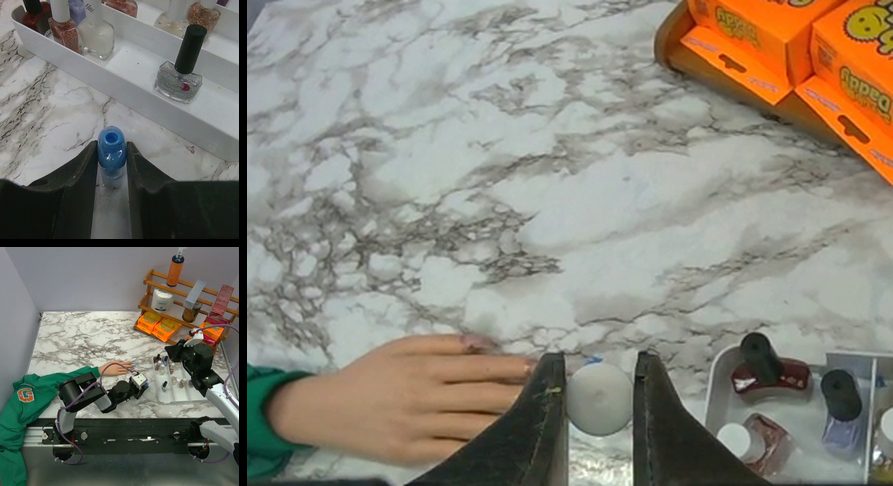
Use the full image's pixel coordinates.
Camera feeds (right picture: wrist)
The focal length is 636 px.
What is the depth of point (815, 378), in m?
0.345
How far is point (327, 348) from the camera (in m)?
0.498
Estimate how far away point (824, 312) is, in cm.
36.4
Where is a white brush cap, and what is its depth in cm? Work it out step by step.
Location: (599, 401)
Endpoints: (599, 362), (599, 437)
Span in pixels = 437 - 362 = 75 px
Actual span ≈ 1.6 cm
Depth = focal length × actual span / span in pixels = 636 × 1.6 / 75 = 13.6 cm
